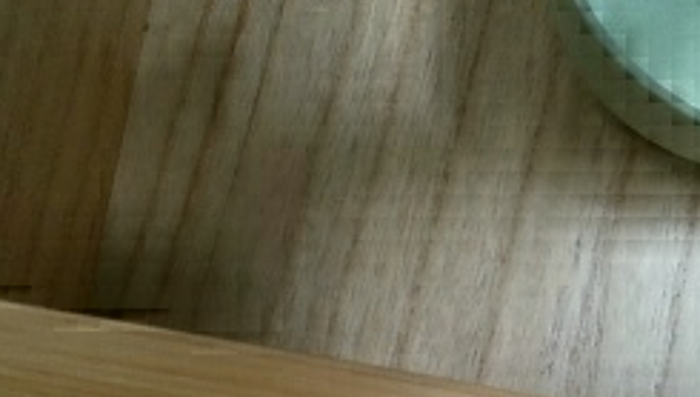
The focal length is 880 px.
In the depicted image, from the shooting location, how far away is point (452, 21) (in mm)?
237

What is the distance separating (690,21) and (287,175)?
0.114 m

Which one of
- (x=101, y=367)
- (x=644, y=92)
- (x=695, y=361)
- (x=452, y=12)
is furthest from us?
(x=452, y=12)

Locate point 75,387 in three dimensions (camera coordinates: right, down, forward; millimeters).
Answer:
(-41, 28, 136)

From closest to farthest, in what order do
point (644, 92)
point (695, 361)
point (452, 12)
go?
point (644, 92) → point (695, 361) → point (452, 12)

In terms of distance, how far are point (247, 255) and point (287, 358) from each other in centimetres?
10.4

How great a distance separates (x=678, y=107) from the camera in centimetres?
17.2

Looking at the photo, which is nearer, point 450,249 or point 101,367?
point 101,367

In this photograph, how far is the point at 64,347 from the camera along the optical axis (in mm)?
137

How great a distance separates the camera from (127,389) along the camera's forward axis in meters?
0.134

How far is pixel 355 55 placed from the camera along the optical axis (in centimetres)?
23.9

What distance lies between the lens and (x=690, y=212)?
222 mm

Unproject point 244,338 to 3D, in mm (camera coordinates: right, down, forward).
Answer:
(-27, 36, 231)

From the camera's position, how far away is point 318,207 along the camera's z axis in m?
0.234

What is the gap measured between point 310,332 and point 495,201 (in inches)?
2.32

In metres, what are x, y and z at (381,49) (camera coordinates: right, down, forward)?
(0.009, -0.040, 0.238)

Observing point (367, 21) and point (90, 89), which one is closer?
point (90, 89)

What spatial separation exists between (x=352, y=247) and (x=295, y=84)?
0.047m

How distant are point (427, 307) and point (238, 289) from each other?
49mm

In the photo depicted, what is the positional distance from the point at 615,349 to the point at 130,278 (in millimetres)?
126

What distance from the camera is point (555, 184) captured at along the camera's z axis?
0.228 m

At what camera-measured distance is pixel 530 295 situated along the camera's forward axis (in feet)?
0.737

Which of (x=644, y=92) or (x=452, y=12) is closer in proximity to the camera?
(x=644, y=92)
